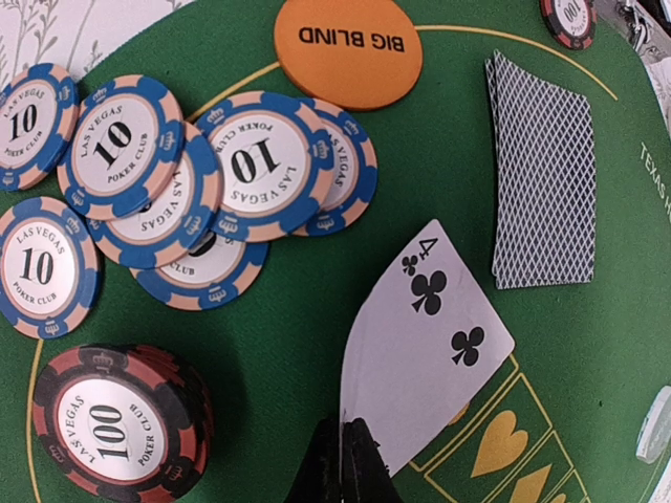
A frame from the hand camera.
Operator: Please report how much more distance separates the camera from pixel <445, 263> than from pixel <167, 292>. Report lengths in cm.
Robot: 2.4 centimeters
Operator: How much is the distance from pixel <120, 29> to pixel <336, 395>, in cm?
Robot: 13.2 centimeters
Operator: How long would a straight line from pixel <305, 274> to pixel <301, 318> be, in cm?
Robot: 1.2 centimeters
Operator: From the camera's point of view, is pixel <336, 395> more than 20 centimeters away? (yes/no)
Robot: No
